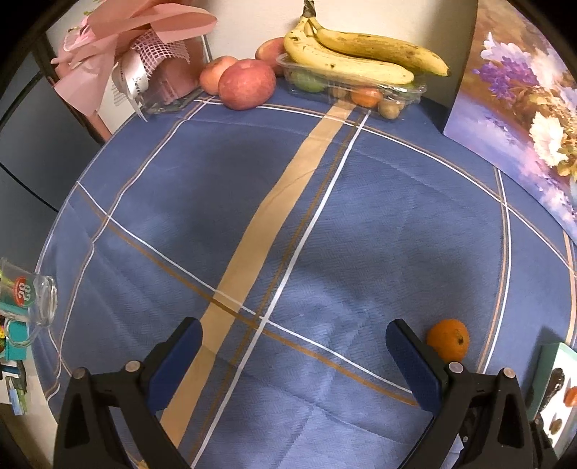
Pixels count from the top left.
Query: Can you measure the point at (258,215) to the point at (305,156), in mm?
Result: 77 millimeters
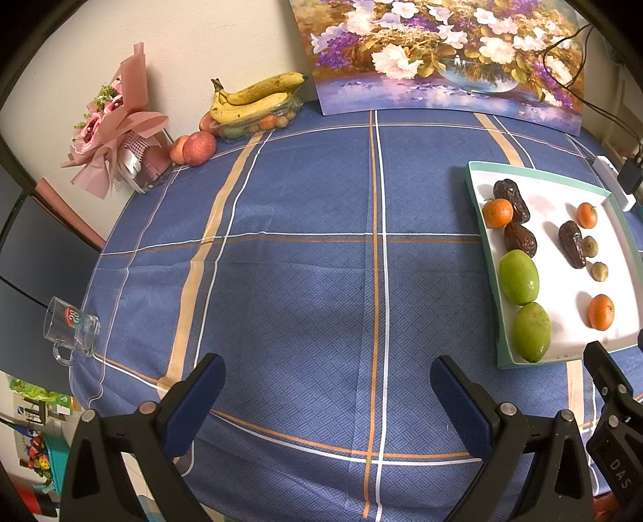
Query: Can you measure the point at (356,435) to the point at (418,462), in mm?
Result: 59 millimeters
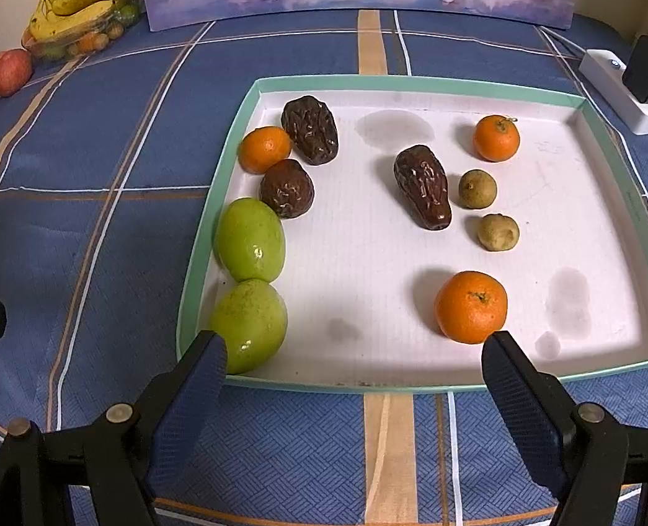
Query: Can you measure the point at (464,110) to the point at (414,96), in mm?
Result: 45 millimeters
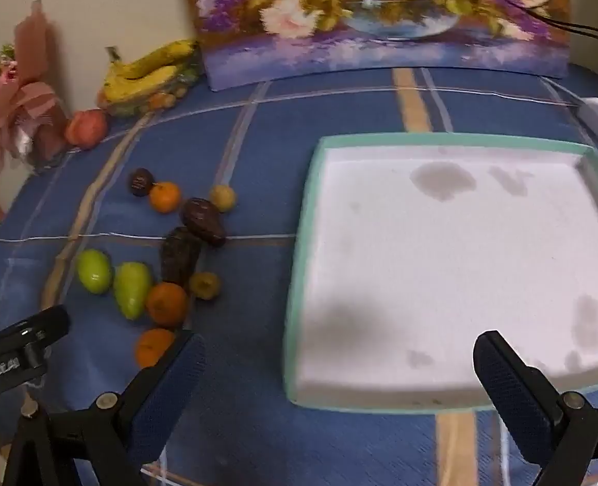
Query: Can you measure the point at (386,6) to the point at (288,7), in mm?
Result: 138 millimeters
